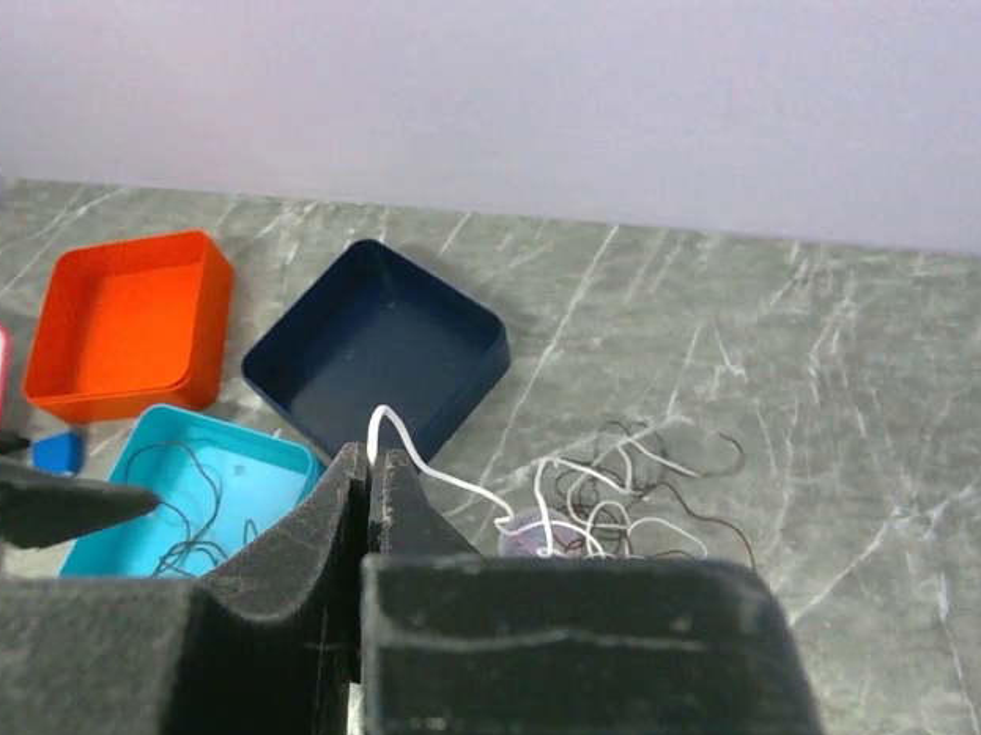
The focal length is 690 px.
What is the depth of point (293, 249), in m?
0.750
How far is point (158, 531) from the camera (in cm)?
63.0
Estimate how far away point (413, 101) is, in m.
0.614
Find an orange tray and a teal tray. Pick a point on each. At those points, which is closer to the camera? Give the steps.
Orange tray: pixel (134, 315), depth ~ 75.4 cm
Teal tray: pixel (265, 471), depth ~ 63.4 cm
Compare the depths: 63.4 < 75.4
Closer to the camera: teal tray
